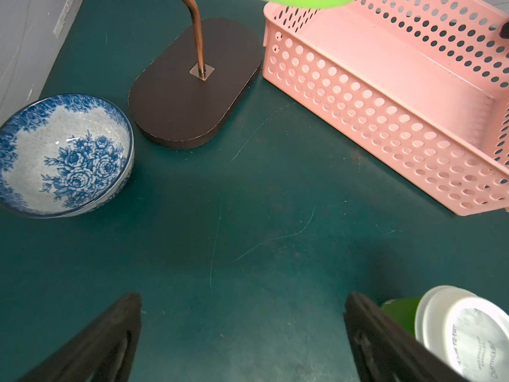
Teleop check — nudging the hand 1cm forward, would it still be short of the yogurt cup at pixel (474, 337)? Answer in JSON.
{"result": true}
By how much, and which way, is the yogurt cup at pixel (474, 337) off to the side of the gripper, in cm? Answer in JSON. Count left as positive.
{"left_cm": -16.1}
